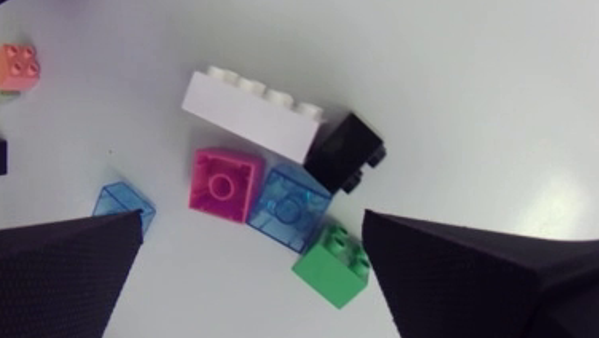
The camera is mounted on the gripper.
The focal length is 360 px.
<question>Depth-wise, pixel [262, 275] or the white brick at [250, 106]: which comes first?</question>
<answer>The white brick at [250, 106].</answer>
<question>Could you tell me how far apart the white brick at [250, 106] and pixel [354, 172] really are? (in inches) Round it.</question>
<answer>2 in.</answer>
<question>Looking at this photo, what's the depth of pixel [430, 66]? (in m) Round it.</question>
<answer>0.16 m.</answer>
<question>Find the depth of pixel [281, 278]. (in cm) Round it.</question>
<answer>20 cm.</answer>
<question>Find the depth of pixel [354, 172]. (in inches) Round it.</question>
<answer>6 in.</answer>
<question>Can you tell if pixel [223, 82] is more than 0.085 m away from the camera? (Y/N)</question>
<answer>Y.</answer>
